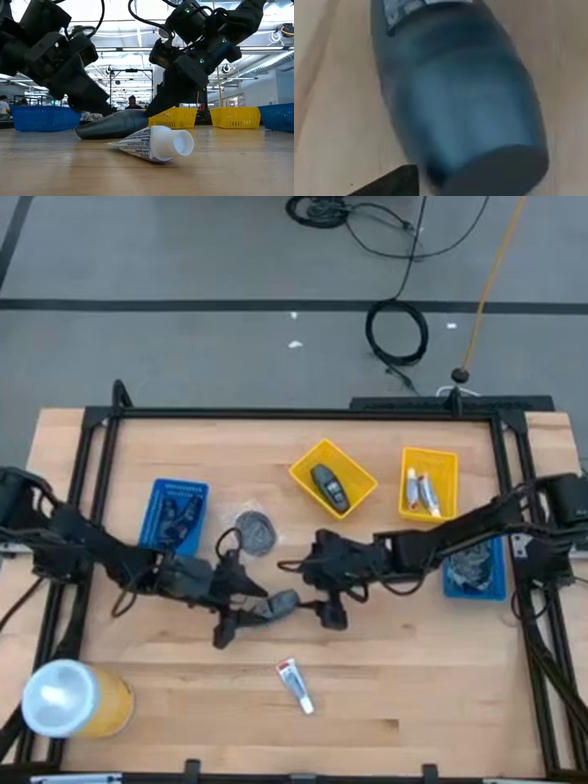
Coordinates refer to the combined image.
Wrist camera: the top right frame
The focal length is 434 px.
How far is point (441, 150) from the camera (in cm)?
10.6
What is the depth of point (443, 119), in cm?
10.8
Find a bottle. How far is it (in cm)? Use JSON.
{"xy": [461, 120], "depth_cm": 10.7}
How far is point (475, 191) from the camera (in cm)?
11.4
